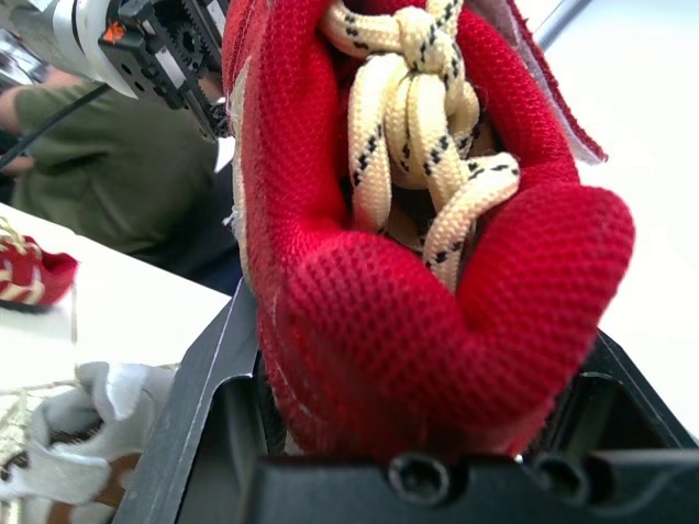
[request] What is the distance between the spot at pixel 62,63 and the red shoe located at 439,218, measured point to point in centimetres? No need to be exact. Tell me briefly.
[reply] 26cm or so.
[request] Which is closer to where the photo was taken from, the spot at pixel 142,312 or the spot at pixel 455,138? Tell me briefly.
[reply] The spot at pixel 455,138 is nearer the lens.
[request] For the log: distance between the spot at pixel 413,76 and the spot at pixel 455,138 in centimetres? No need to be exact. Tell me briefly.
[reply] Looks like 1cm.
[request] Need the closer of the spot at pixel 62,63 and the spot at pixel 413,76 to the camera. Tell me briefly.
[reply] The spot at pixel 413,76 is closer to the camera.
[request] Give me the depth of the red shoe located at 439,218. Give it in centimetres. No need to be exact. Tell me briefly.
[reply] Looks like 6cm.
